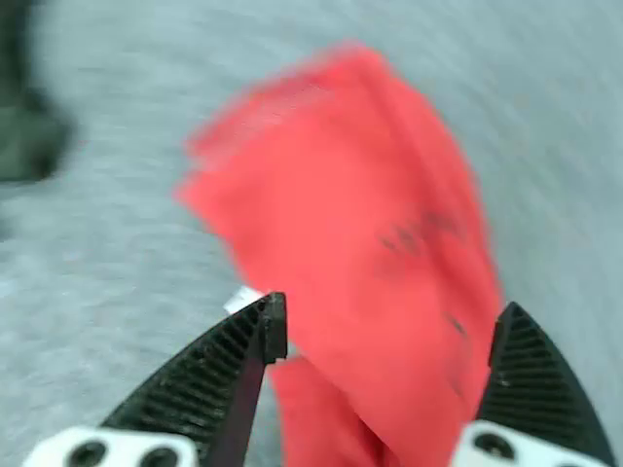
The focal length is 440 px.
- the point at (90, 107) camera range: 23.4 cm
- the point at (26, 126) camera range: 21.4 cm
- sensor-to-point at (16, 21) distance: 21.8 cm
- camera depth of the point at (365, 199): 25.2 cm
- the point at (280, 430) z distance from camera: 28.0 cm
